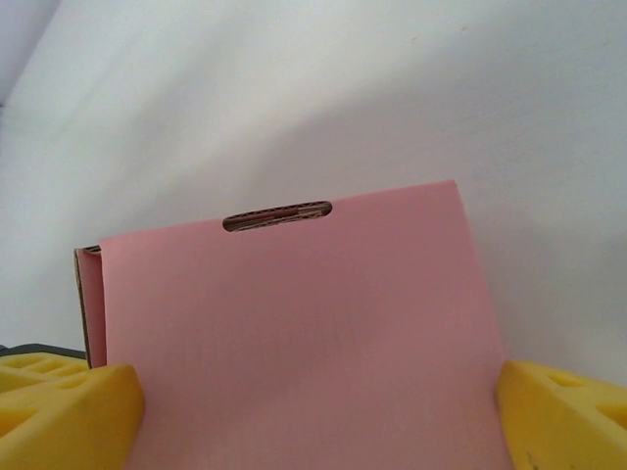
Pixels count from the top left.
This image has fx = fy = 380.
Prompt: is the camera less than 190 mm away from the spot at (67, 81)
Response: No

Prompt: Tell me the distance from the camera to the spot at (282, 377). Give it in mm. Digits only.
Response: 96

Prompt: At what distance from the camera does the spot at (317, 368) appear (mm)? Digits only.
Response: 96

